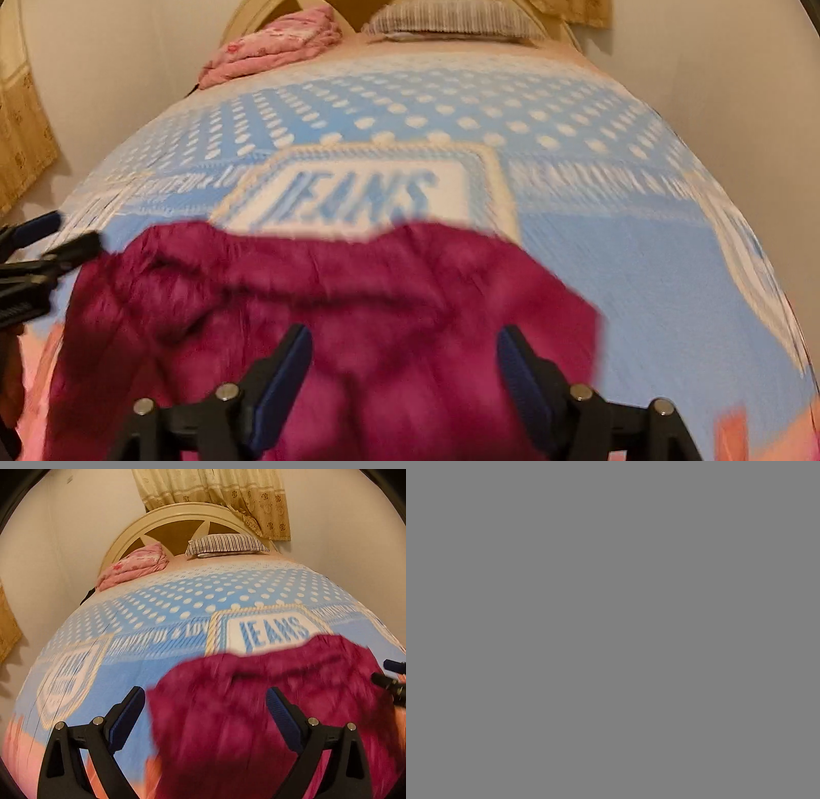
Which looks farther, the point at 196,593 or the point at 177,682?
the point at 196,593

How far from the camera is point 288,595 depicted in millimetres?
462

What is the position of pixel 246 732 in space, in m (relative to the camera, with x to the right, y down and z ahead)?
(0.054, 0.110, 0.168)

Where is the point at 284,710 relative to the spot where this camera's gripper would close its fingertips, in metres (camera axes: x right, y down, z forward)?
(0.046, 0.002, -0.056)

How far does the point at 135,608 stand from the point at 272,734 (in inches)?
22.70

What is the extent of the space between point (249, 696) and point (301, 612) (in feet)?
1.03

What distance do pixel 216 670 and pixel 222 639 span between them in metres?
0.12

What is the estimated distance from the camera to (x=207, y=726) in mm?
179

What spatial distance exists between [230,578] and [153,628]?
41.5 cm

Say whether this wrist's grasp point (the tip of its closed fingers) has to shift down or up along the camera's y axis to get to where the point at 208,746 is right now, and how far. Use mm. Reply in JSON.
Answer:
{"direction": "down", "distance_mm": 87}

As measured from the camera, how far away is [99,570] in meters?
1.27

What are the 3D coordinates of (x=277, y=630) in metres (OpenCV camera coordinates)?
(0.168, -0.030, 0.331)

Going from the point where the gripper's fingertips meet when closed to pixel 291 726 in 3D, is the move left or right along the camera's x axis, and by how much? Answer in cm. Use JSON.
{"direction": "right", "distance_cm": 4.6}

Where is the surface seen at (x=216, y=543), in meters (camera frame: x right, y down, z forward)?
(0.098, -0.770, 1.000)

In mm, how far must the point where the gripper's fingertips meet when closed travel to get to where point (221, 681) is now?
101

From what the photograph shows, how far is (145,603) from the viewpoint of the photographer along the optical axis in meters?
0.56

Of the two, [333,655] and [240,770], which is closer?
[240,770]

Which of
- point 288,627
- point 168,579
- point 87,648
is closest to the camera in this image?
point 288,627

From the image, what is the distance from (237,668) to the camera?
23.8 centimetres

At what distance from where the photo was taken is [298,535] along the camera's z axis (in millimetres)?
1146

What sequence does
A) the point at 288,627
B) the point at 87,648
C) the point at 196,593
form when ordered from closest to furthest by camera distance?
1. the point at 288,627
2. the point at 87,648
3. the point at 196,593

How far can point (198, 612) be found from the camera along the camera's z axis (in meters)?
0.43

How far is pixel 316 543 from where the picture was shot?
115.4cm

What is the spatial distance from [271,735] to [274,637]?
0.22 m

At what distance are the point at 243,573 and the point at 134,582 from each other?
667 millimetres

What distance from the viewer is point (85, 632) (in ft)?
1.61

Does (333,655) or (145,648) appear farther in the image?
(145,648)
